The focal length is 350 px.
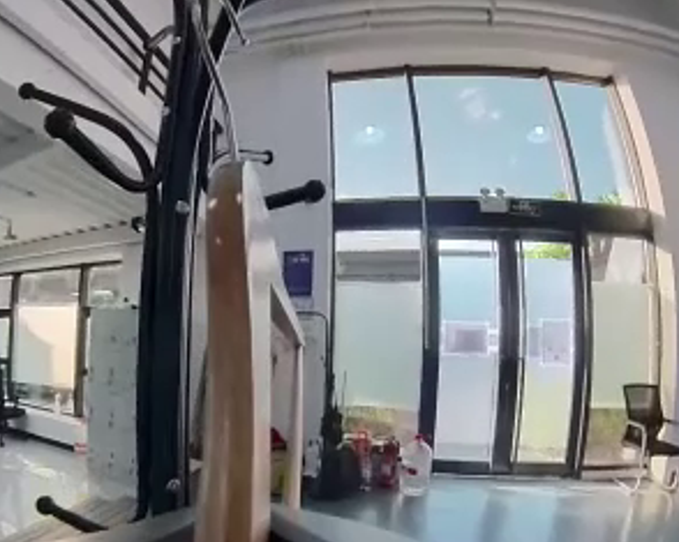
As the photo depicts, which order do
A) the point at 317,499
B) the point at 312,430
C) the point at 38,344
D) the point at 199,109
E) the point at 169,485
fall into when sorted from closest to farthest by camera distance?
the point at 169,485 < the point at 199,109 < the point at 317,499 < the point at 312,430 < the point at 38,344

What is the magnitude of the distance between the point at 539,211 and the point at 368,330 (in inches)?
85.01

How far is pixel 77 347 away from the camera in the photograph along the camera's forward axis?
3369 millimetres

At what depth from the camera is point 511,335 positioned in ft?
11.057

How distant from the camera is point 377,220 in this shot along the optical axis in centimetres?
363.3

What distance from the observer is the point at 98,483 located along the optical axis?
2.369m

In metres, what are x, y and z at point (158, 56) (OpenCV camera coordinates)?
(-1.455, -1.948, 2.622)

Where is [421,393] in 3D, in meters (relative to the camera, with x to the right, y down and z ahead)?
(0.815, 1.139, 3.244)

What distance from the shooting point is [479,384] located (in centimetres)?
328.5

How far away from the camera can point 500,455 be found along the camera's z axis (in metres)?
3.116

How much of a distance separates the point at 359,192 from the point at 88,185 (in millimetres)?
2611

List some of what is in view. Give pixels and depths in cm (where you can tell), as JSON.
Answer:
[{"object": "rack", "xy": [174, 215], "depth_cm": 29.5}, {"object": "hanger", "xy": [225, 515]}]

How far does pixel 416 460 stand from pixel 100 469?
304.7 centimetres

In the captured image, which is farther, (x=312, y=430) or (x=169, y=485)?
(x=312, y=430)

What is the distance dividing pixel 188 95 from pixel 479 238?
3611 mm

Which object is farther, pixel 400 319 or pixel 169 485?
pixel 400 319

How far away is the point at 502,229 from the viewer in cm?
355.8

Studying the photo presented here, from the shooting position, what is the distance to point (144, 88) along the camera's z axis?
242.3 centimetres
